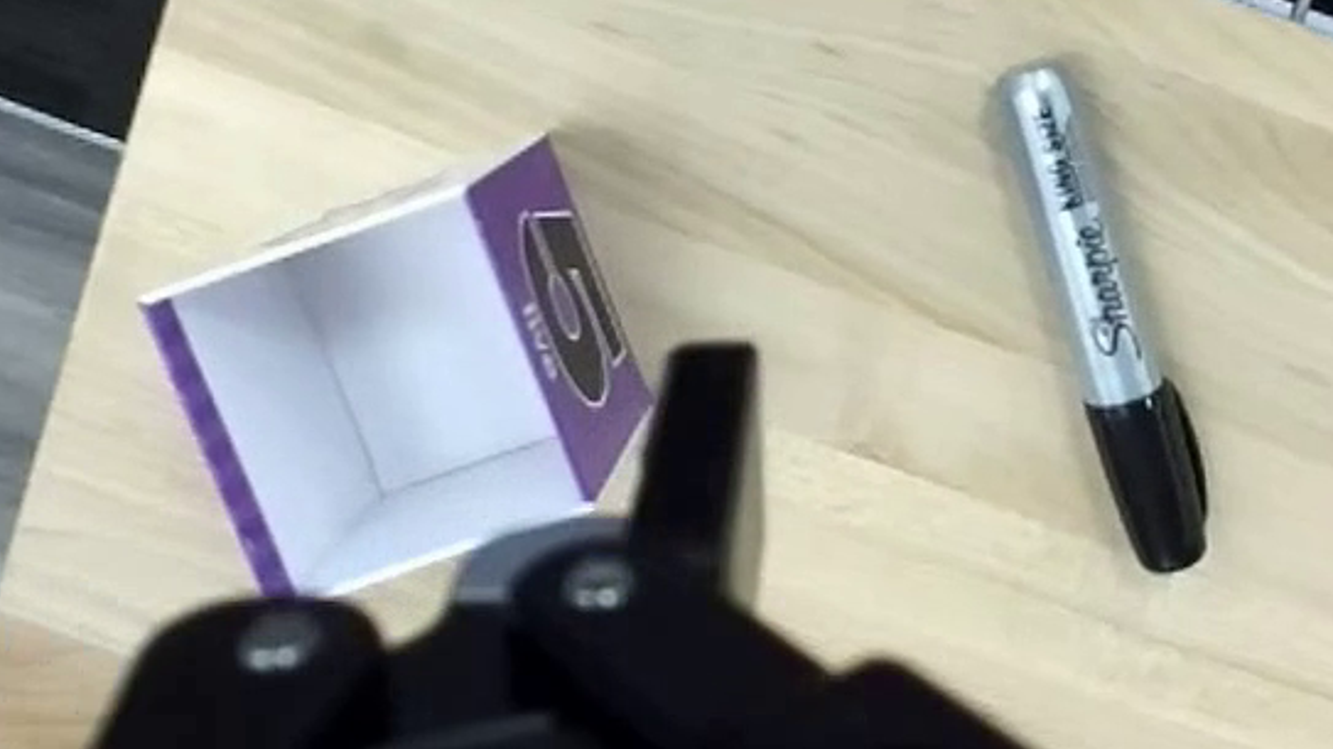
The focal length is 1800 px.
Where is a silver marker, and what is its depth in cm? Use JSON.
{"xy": [1098, 298], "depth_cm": 46.0}
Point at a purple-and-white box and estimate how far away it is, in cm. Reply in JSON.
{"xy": [413, 359], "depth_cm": 48.6}
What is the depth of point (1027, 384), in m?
0.487
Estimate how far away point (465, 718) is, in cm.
11.1
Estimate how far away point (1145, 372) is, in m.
0.466
